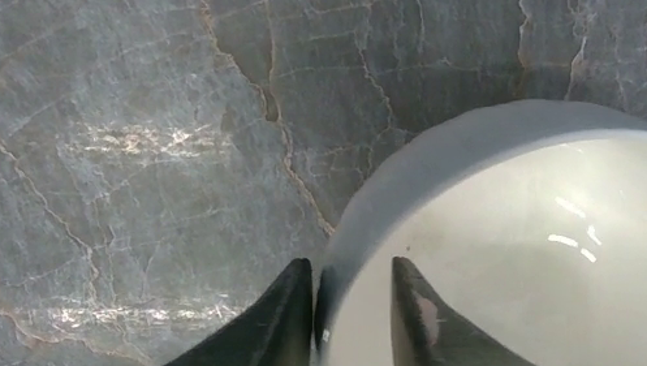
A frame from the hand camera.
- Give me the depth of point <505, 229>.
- Around 7 inches.
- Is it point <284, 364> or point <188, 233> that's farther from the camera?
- Point <188, 233>.
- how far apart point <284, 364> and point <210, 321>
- approx 5 inches
